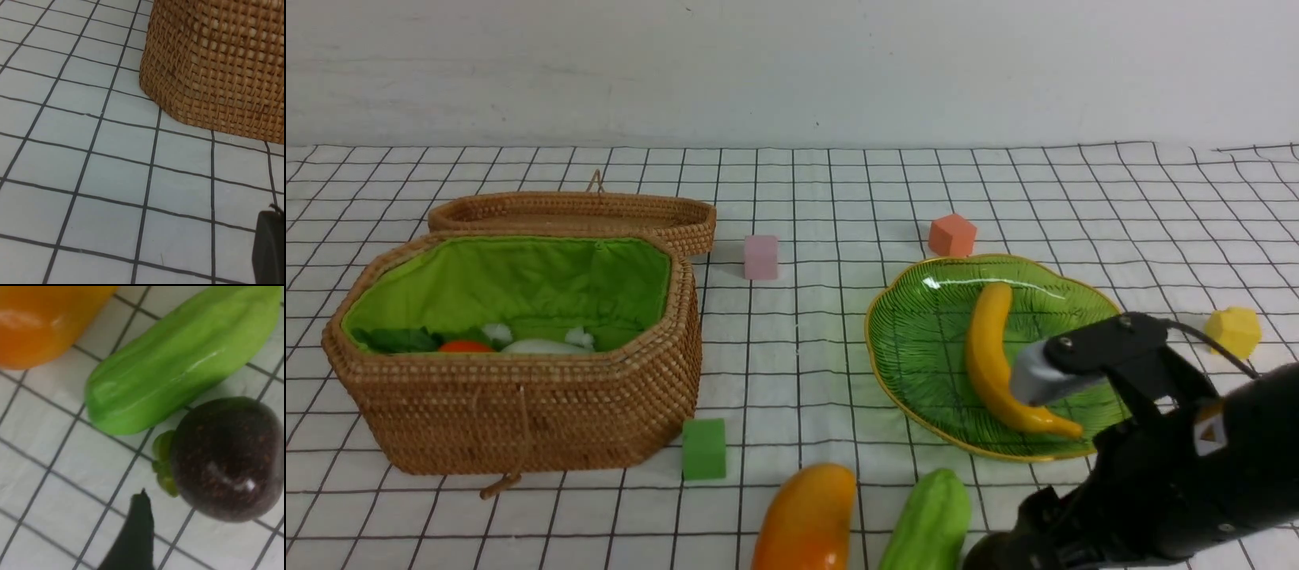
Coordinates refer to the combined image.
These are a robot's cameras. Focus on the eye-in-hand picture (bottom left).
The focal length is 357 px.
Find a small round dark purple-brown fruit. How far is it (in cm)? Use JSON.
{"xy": [227, 460], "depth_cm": 17.0}
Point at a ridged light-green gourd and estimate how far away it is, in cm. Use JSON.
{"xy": [182, 357], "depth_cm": 19.1}
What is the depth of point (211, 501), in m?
0.18
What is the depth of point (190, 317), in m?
0.19
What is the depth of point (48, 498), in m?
0.25
